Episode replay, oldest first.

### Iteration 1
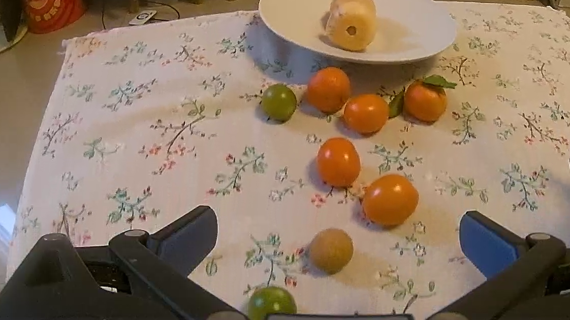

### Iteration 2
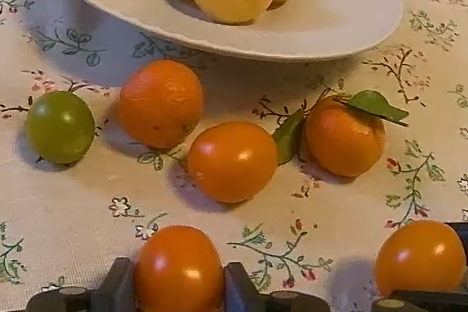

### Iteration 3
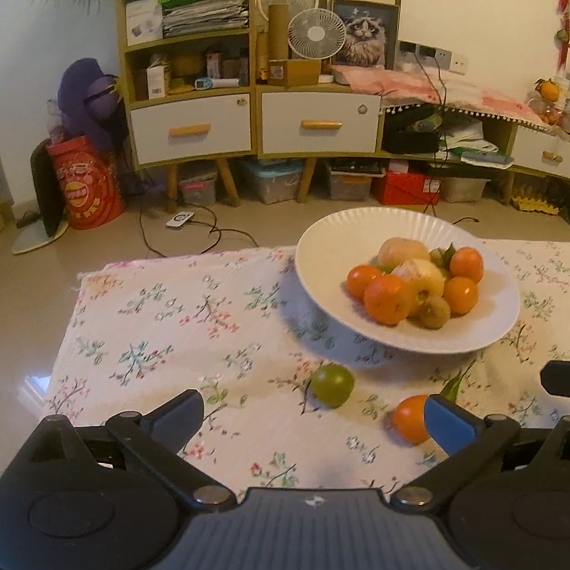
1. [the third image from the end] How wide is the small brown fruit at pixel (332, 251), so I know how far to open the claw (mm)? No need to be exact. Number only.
28
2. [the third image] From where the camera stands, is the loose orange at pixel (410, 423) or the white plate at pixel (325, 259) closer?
loose orange
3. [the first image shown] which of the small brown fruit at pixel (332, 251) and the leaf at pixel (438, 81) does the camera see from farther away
leaf
